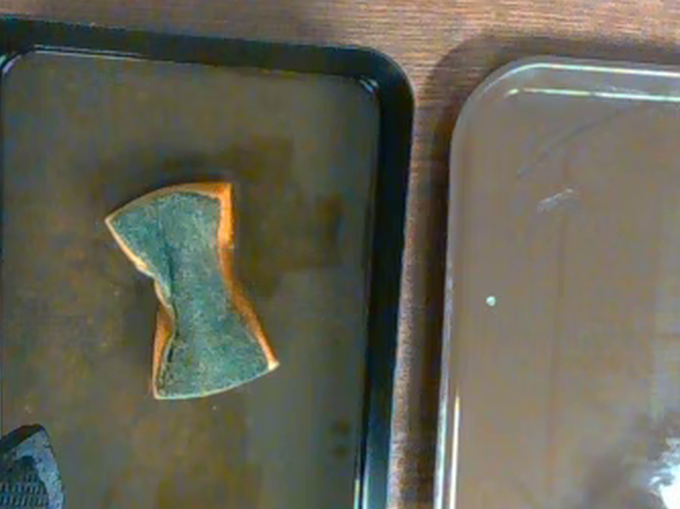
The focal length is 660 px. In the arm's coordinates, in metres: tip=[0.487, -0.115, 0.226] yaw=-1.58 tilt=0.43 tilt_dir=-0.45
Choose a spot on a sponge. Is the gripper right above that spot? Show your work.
Sponge: pixel (172, 227)
Where the gripper would land: (296, 259)
Error right in the picture ≈ -0.054 m
Error up in the picture ≈ 0.020 m
Picture right, in the arm's axes = (cos(yaw), sin(yaw)) = (cos(-1.58), sin(-1.58)) = (-0.009, -1.000)
Picture up, in the arm's axes = (-sin(yaw), cos(yaw)) = (1.000, -0.009)
Move = error right × picture right + error up × picture up = -0.054 × (-0.009, -1.000) + 0.020 × (1.000, -0.009) = (0.020, 0.054) m
Goal = tip + move = (0.487, -0.115) + (0.020, 0.054) = (0.507, -0.061) m
Length of the move = √(0.020² + 0.054²) = 0.058 m
Lined up (within 0.02 m)? 0.058 ≥ 0.02, so no
